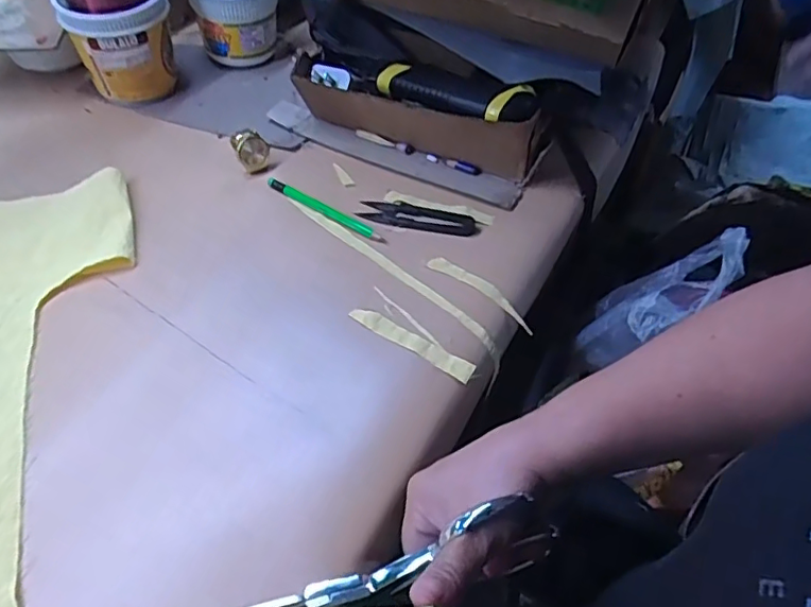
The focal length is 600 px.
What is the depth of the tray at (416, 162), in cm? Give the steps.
Opposite edges: (291, 81), (525, 181)
Physical span across the line of sight: about 22.1 cm
Span in pixels = sqrt((525 - 291)^2 + (181 - 81)^2) = 254 px
Distance = focal length * physical span / span in pixels = 600 * 22.1 / 254 = 52.2 cm
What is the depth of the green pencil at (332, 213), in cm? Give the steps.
Opposite edges: (267, 182), (382, 239)
Physical span across the line of sight: about 10.6 cm
Span in pixels = sqrt((382 - 267)^2 + (239 - 182)^2) = 128 px
Distance = focal length * physical span / span in pixels = 600 * 10.6 / 128 = 49.7 cm
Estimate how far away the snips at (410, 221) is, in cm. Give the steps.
Opposite edges: (363, 204), (478, 229)
Physical span across the line of sight: about 9.7 cm
Span in pixels = sqrt((478 - 363)^2 + (229 - 204)^2) = 118 px
Distance = focal length * physical span / span in pixels = 600 * 9.7 / 118 = 49.3 cm
